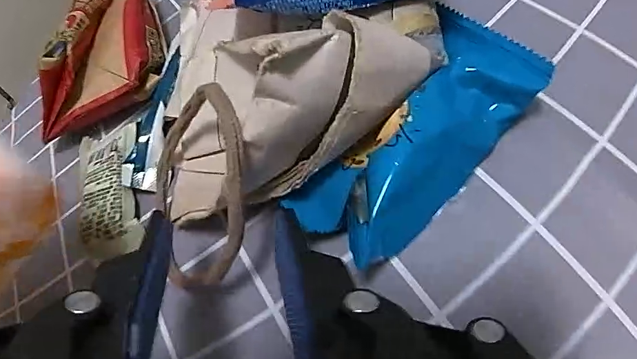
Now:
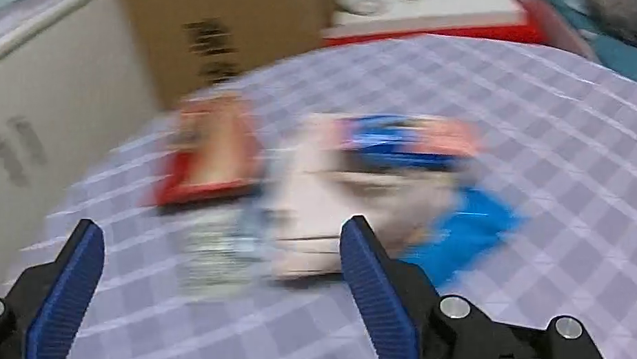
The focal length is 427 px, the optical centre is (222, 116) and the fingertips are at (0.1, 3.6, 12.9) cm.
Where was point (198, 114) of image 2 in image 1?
[83, 10]
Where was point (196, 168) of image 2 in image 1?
[88, 78]
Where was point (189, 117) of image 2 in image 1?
[74, 17]
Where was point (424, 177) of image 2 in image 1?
[374, 19]
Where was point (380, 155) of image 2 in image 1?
out of view
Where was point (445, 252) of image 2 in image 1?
[448, 142]
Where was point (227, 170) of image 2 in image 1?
[121, 71]
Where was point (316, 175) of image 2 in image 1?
[217, 51]
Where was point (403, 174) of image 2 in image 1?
[339, 21]
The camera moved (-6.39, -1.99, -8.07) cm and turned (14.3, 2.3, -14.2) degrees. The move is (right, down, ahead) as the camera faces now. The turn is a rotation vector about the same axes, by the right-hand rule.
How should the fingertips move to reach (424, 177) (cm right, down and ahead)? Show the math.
In image 1: (374, 19)
Lens distortion: too large to triangulate
Depth ≈ 20.6 cm
Right of the camera ≈ 10.6 cm
Down from the camera ≈ 3.2 cm
Offset = (right, down, depth) - fingertips = (10.6, 3.2, 20.6) - (0.1, 3.6, 12.9) = (10.5, -0.4, 7.7) cm
Between the fingers? no
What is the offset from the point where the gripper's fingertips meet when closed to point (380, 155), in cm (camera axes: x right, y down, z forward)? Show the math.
In image 1: out of view, so can't triangulate
Depth ≈ 22.4 cm
Right of the camera ≈ 8.7 cm
Down from the camera ≈ 2.1 cm
Offset = (right, down, depth) - fingertips = (8.7, 2.1, 22.4) - (0.1, 3.6, 12.9) = (8.6, -1.5, 9.5) cm
Between the fingers? no
